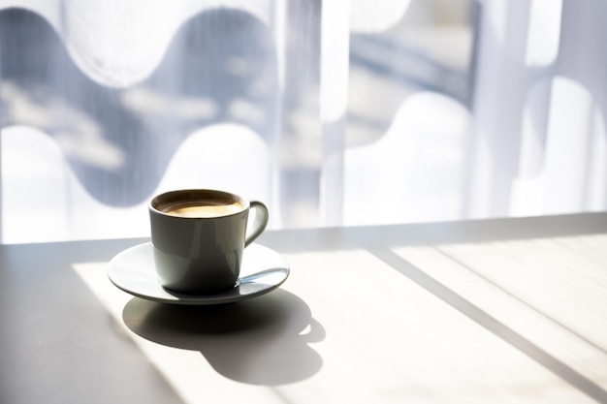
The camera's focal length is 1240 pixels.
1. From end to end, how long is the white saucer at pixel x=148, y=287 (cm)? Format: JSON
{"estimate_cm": 14.3}
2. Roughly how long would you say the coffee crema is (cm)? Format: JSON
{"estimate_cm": 6.8}
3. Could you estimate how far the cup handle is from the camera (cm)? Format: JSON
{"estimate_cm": 101.4}
